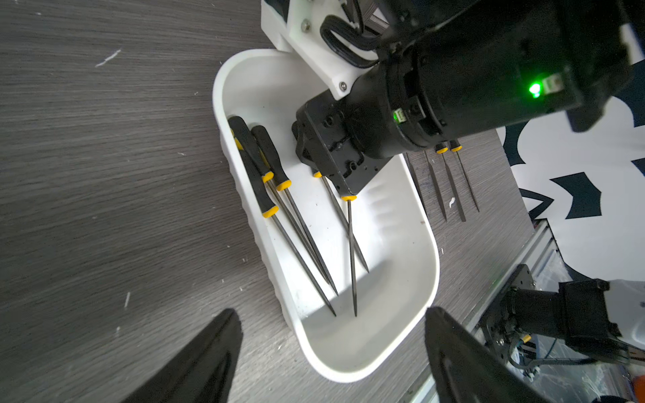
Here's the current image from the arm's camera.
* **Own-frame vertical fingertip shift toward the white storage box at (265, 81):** Up.
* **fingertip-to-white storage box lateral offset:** Left by 5.8 cm.
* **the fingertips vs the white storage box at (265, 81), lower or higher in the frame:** Lower.
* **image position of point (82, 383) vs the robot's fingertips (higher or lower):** Lower.
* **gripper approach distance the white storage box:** 16.6 cm.
